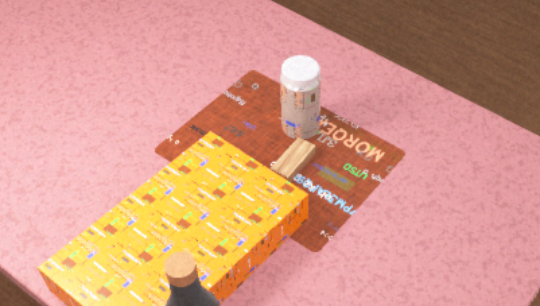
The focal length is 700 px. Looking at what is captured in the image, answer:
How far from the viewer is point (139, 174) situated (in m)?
1.069

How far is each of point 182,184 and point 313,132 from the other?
231mm

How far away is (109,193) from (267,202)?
24.6 centimetres

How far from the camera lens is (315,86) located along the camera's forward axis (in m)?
1.026

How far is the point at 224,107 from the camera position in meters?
1.158

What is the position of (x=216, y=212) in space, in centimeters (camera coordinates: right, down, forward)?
(-7.1, 7.9, 94.6)

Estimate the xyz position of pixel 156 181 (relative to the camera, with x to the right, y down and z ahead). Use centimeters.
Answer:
(-15.4, 3.9, 98.5)

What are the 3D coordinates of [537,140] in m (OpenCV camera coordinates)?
(0.428, -0.020, 1.087)

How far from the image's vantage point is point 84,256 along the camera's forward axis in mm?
907

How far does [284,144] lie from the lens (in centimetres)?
109.9

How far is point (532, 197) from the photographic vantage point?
39.86 inches

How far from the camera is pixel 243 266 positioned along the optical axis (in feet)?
2.987

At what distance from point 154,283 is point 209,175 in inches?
7.09

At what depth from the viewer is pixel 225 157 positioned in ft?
3.315

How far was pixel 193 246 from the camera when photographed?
2.989 ft
